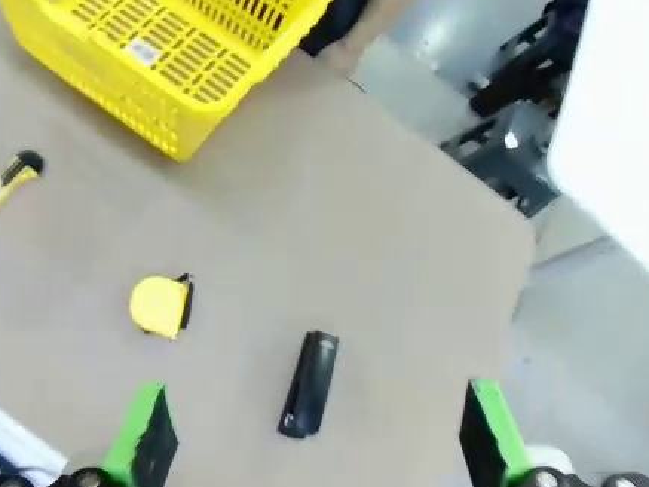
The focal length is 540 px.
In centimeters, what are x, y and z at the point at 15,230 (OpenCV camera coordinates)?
(-35.0, -1.3, 54.7)

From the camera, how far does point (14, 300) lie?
1.732 feet

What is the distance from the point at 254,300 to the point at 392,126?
11.13 inches

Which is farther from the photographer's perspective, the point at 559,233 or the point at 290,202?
the point at 559,233

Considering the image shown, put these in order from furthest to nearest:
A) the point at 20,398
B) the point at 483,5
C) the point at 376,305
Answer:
1. the point at 483,5
2. the point at 376,305
3. the point at 20,398

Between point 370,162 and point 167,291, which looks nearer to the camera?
point 167,291

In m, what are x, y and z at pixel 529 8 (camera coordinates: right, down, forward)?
(0.881, -0.993, 2.048)

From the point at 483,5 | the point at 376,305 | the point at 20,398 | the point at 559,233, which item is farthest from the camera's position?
the point at 483,5

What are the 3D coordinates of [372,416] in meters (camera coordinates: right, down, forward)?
(0.054, 0.192, 0.581)

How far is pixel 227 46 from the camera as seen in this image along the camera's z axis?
0.630 meters

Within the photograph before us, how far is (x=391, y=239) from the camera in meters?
0.640

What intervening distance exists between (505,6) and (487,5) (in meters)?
0.089

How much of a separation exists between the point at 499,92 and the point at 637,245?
975 millimetres

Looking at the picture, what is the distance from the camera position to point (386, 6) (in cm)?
68.0

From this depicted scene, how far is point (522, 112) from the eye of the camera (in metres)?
1.289

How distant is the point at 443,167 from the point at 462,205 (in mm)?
55

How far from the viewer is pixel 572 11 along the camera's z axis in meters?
1.360

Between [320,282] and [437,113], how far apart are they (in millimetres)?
1290

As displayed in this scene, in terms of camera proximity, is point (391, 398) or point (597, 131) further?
point (597, 131)

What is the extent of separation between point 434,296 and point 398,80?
1288 millimetres

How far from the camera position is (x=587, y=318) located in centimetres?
164.5

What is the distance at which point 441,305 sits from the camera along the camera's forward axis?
632 millimetres

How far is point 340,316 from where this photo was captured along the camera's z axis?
60.3 cm
